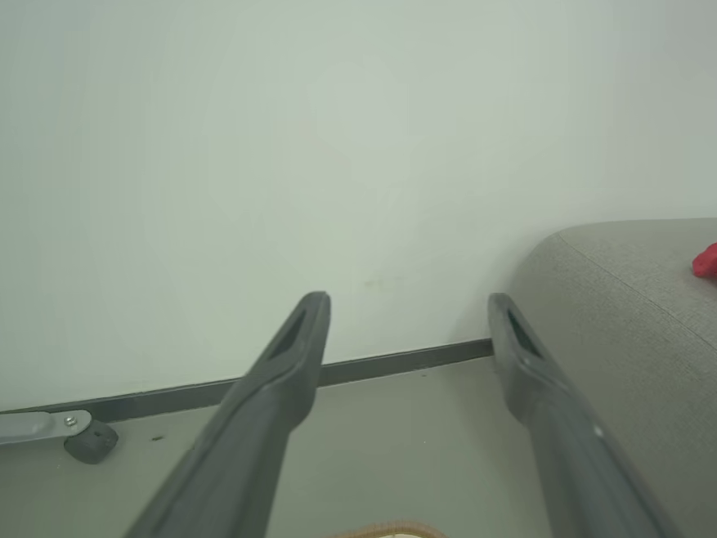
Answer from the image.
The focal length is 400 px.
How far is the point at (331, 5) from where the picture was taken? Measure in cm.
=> The depth is 43.8 cm.
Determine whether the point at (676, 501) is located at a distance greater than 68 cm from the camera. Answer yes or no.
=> No.
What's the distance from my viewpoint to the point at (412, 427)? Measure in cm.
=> Approximately 63.2 cm.
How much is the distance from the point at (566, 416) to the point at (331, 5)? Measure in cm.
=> approx 48.9 cm
